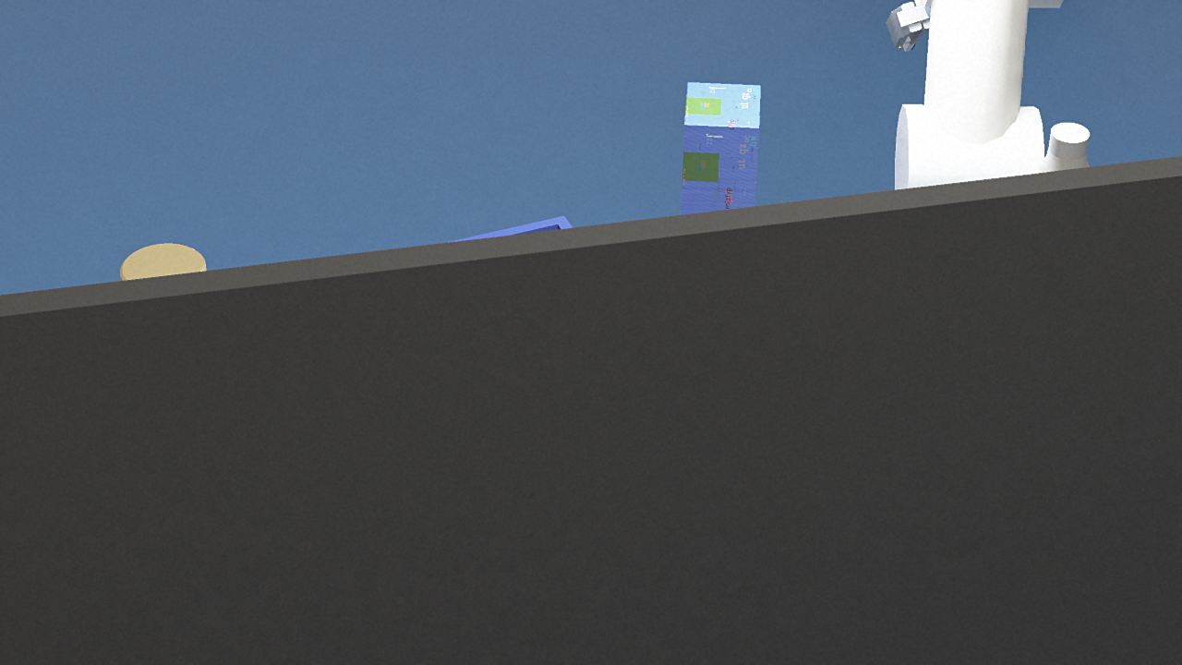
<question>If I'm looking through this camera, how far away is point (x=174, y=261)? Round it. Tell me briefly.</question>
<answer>Depth: 7 feet.</answer>
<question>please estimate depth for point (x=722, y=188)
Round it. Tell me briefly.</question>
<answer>Depth: 7 feet.</answer>
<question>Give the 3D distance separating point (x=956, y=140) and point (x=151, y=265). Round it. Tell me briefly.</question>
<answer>2 feet or so.</answer>
